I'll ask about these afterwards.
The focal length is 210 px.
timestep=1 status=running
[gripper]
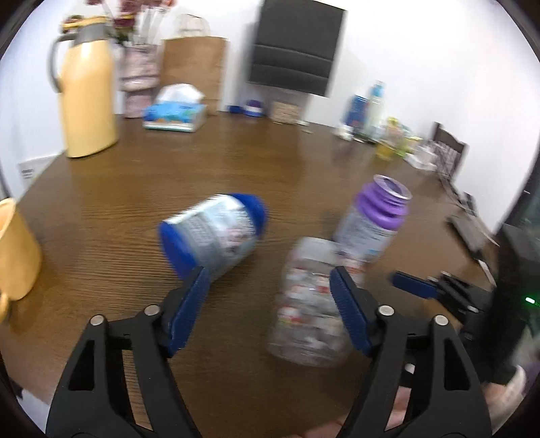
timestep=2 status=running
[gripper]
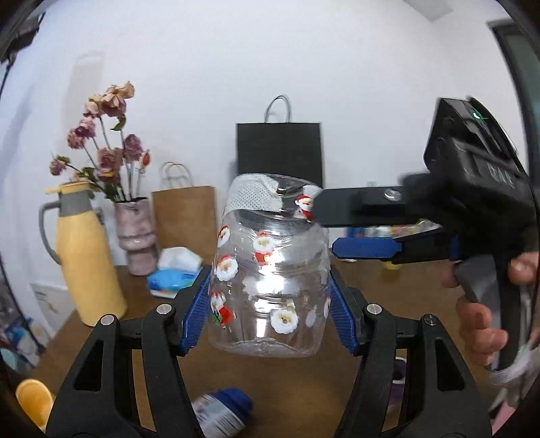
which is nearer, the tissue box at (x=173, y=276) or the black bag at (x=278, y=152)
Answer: the tissue box
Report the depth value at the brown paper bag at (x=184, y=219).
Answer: 59.6 centimetres
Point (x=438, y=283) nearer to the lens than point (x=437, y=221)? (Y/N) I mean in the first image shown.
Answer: Y
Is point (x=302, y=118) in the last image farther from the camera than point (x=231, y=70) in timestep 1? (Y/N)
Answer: Y
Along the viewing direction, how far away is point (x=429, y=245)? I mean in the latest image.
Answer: 12.4 centimetres
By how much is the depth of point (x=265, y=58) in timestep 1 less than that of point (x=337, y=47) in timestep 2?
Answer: 16.5 centimetres
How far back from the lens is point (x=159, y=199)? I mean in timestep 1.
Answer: 25.5 centimetres
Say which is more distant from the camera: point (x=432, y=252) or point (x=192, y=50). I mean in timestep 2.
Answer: point (x=192, y=50)
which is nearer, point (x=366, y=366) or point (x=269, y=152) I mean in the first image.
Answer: point (x=366, y=366)
